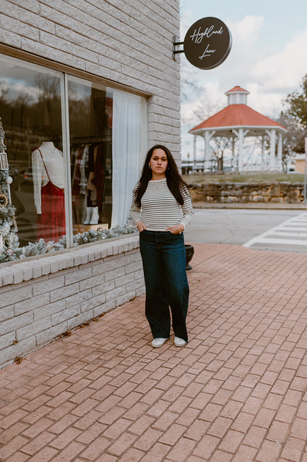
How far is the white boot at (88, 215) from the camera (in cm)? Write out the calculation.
Edge pixels: (89, 206), (86, 224)
Real size ≈ 23.6 cm
Size in the image = √((89 − 86)² + (224 − 206)²) = 18 px
Focal length ≈ 410 px
Depth = focal length × real size / size in the image = 410 × 23.6 / 18 = 537.6 cm
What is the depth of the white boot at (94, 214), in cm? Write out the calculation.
Edge pixels: (96, 206), (93, 224)
Real size ≈ 24.5 cm
Size in the image = √((96 − 93)² + (224 − 206)²) = 18 px
Depth = focal length × real size / size in the image = 410 × 24.5 / 18 = 558.1 cm
